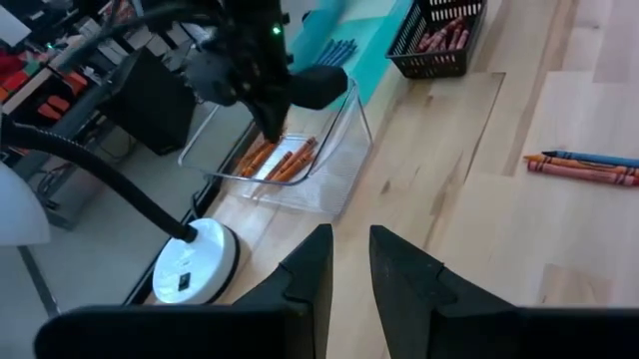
Is the red crayon @ (589, 175) sitting left or right of the fingertips? Answer in JSON.
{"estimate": "right"}
Figure out whether the black basket @ (417, 69) lies left or right of the hand. Answer in JSON.
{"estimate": "right"}
How far would my fingertips travel in a straight line to get to the blue crayon @ (615, 161) (cm)? Answer in JSON.
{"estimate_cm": 31.3}
Find the gripper-frame vertical offset from the pointing axis to the black basket @ (417, 69). Give it in cm. Answer in JSON. Count up as positive.
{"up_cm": 5.0}
From the fingertips, how far forward (along the gripper axis) is the black basket @ (417, 69) (cm)? Answer in JSON.
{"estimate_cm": 38.2}
